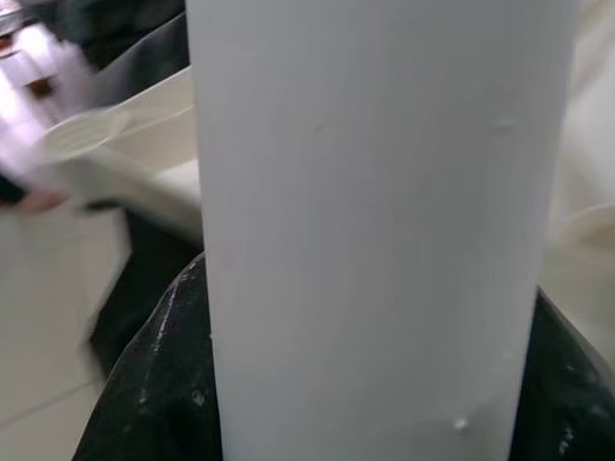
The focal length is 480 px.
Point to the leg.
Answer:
(378, 189)

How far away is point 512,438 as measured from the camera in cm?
6.3

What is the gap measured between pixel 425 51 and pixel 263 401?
4.5 cm

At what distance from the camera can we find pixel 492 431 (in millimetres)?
60

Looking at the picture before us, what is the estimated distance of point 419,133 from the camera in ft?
0.181

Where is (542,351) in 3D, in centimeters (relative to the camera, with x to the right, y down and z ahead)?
(3.0, 1.5, 6.3)

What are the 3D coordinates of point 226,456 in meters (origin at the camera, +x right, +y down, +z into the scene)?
(-0.010, 0.029, 0.061)

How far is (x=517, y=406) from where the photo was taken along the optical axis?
6.3 centimetres

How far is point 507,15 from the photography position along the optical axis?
54mm

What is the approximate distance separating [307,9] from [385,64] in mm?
10

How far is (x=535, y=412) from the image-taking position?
0.198 feet

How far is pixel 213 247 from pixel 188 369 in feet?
0.052

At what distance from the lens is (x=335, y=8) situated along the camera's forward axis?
0.167 ft

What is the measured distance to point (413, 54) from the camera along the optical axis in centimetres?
5.3
